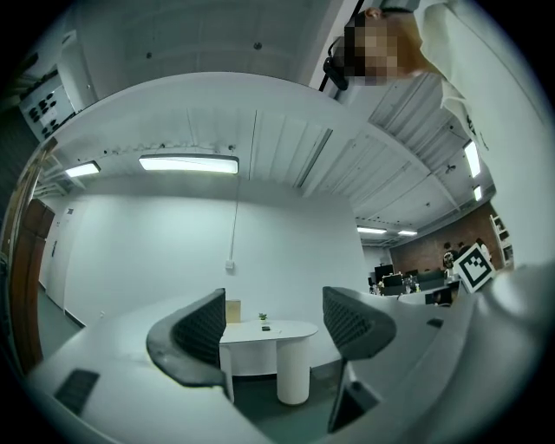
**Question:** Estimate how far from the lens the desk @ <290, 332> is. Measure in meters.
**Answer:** 0.85

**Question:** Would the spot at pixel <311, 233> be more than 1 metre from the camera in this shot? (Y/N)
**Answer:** Y

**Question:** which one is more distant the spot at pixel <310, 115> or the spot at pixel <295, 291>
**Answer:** spot at pixel <295, 291>

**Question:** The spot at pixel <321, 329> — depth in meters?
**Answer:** 1.28

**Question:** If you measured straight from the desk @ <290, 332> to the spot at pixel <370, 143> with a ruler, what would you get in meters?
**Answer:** 2.21

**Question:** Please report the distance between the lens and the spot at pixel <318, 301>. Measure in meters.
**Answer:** 1.42

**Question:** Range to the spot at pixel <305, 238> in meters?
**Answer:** 1.73

